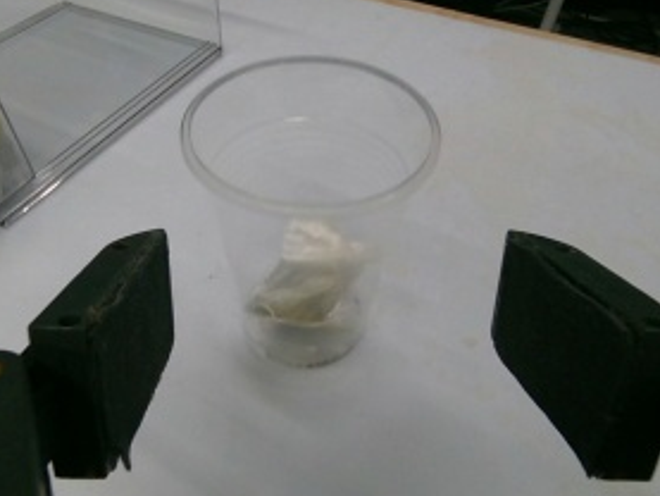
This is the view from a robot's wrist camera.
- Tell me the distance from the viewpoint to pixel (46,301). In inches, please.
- 8.3 in
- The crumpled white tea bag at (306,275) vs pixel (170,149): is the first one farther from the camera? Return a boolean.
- False
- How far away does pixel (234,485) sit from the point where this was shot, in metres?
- 0.169 m
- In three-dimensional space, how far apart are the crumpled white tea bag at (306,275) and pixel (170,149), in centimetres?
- 16.5 cm
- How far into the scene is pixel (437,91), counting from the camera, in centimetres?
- 32.5 cm
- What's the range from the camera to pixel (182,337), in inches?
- 8.0 in
